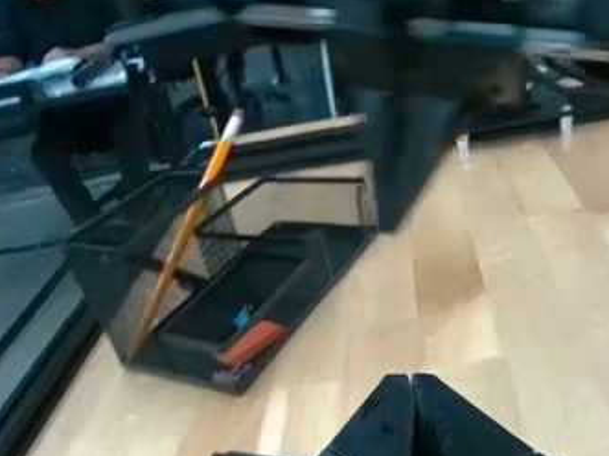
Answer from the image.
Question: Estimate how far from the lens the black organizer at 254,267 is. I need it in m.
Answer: 0.429 meters

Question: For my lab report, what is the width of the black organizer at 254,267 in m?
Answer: 0.172 meters

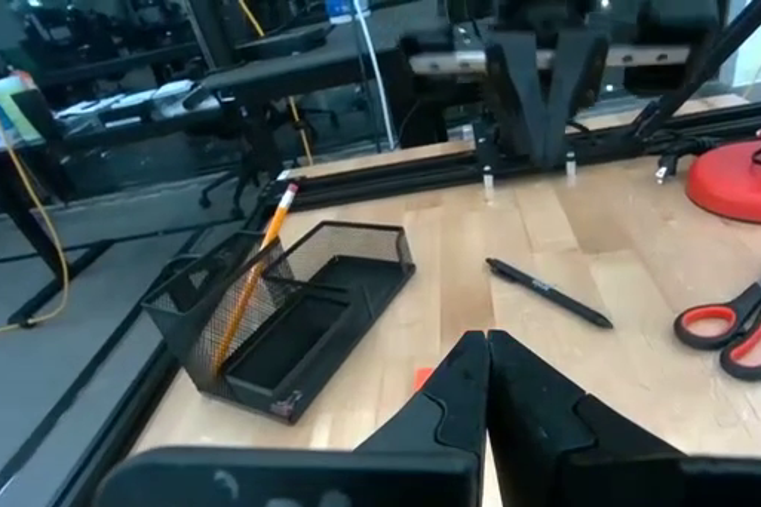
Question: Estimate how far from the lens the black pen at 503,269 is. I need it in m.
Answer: 0.458 meters

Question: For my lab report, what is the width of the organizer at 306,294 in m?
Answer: 0.141 meters

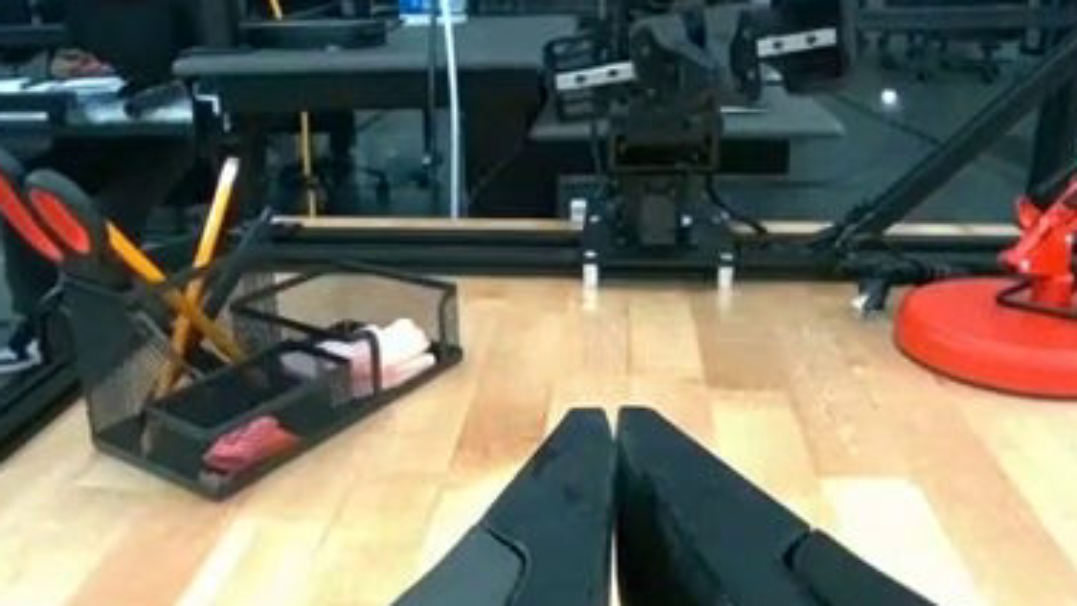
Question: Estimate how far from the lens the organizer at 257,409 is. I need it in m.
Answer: 0.475 meters

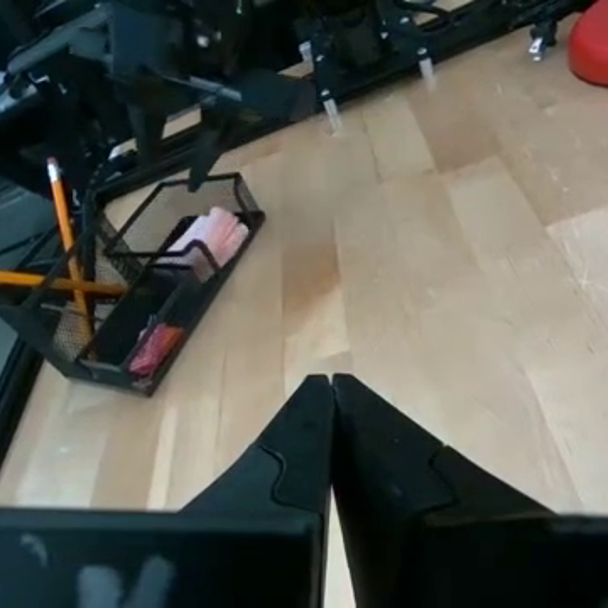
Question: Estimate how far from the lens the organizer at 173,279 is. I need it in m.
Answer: 0.448 meters

